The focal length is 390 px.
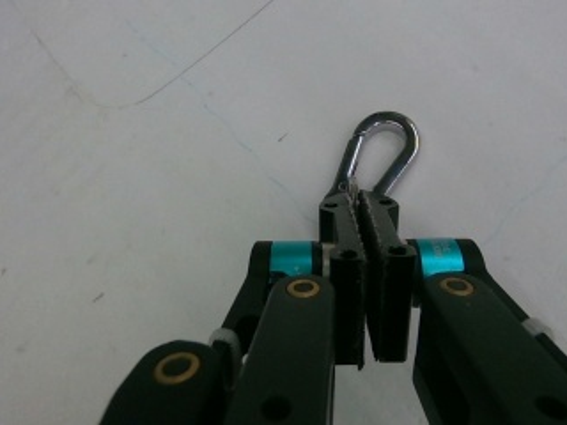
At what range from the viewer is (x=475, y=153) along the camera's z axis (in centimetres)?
12.1

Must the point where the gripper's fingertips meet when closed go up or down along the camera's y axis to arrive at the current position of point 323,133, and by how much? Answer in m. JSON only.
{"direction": "up", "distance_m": 0.035}

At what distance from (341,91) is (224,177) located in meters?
0.053

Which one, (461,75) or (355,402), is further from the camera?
(461,75)

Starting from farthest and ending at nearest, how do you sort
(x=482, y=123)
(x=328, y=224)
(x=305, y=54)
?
(x=305, y=54) > (x=482, y=123) > (x=328, y=224)

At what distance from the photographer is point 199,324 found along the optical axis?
0.126 meters

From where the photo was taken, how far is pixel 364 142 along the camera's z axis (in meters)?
0.132

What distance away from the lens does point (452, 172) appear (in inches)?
4.76

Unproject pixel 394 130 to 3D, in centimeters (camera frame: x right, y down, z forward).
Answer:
(3.8, -2.8, 13.0)

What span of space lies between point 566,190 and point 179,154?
132 millimetres

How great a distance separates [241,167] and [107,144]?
59 millimetres

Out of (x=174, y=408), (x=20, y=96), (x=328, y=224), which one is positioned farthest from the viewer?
(x=20, y=96)

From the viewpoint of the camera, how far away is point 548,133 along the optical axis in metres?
0.117

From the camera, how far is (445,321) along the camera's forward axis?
60 mm

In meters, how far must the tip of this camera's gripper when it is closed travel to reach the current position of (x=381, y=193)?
0.018

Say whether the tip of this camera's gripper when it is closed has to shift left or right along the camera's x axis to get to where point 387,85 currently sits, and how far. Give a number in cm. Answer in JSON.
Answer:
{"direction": "right", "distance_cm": 1.9}

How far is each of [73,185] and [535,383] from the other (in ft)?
0.530

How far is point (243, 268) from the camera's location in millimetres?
129

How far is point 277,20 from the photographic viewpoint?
15.8 cm

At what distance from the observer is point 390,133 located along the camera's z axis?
13.0 centimetres

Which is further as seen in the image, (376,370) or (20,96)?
(20,96)

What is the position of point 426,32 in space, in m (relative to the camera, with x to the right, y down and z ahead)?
(0.053, -0.067, 0.139)

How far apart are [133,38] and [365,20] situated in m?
0.101

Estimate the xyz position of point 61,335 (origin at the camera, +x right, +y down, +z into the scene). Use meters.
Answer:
(-0.076, 0.042, 0.137)

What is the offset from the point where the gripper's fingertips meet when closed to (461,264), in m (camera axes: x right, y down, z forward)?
(0.019, 0.005, -0.033)

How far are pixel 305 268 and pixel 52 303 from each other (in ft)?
0.345
